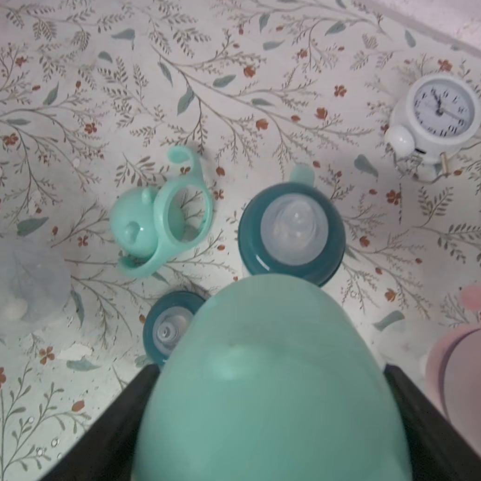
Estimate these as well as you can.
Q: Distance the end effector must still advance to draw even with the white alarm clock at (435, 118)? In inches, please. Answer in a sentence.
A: Moving straight along its axis, the tool tip reaches the level of the white alarm clock at (435, 118) after 11.4 inches.
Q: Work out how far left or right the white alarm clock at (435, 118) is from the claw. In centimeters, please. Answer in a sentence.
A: In the left-right direction, the white alarm clock at (435, 118) is displaced from the claw by 17.8 centimeters to the right.
